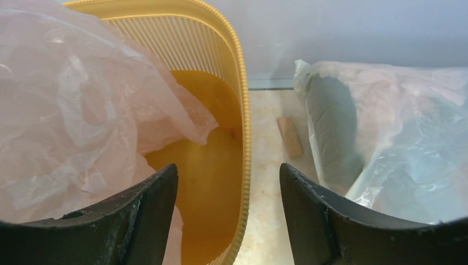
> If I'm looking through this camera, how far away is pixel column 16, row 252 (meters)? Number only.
0.042
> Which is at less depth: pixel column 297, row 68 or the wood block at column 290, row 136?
pixel column 297, row 68
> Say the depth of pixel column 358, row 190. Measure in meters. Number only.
0.249
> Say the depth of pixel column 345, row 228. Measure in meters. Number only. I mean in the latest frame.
0.063
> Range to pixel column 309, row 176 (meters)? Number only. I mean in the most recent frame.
0.434
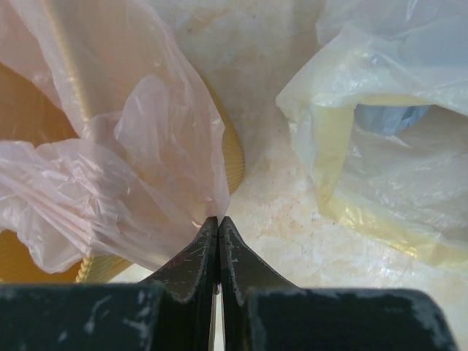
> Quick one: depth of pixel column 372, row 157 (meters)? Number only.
0.319
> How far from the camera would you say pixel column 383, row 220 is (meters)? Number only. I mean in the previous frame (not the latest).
0.066
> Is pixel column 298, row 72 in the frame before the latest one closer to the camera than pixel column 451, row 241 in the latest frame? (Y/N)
N
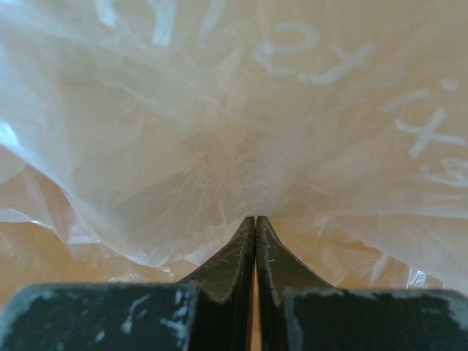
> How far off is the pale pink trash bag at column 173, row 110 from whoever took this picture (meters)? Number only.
0.160
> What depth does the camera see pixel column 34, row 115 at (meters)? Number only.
0.166
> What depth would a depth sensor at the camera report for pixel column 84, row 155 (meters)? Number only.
0.167
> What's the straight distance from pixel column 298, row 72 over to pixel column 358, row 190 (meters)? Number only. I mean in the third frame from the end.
0.205
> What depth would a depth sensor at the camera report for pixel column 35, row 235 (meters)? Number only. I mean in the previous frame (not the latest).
0.175
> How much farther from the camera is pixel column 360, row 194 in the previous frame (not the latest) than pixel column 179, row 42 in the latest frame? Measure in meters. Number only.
0.185
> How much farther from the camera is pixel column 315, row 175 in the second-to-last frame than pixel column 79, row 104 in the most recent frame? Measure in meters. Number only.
0.141
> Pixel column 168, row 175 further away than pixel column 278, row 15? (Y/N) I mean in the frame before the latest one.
N
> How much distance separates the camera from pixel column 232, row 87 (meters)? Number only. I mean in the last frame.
0.152
